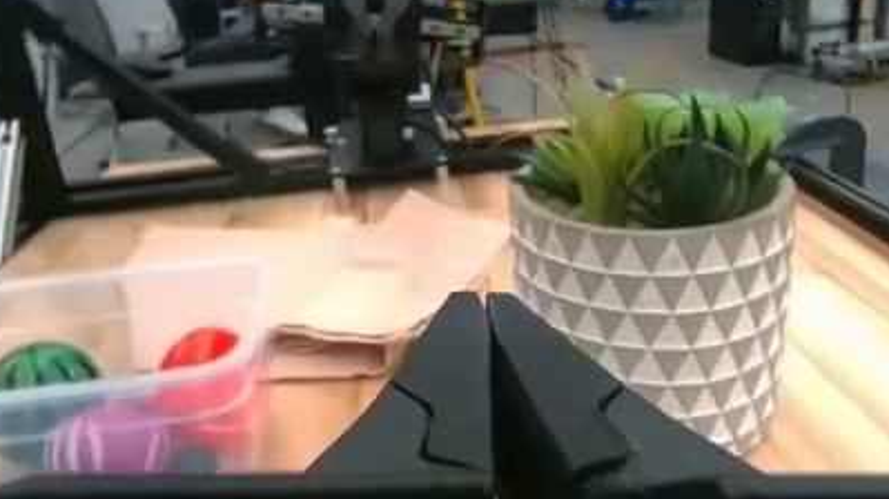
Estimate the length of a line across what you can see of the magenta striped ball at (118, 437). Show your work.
Physical span ≈ 5.0 cm
Endpoints: (47, 437), (168, 437)
Span in the image = 168 - 47 = 121 px
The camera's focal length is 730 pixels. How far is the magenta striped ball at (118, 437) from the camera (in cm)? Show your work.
Depth = focal length · physical span / span in the image = 730 · 5.0 / 121 = 30.2 cm
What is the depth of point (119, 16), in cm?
406.1
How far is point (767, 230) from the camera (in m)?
0.300
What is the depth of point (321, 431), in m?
0.389
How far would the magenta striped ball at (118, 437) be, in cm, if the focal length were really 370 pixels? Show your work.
Depth = focal length · physical span / span in the image = 370 · 5.0 / 121 = 15.3 cm
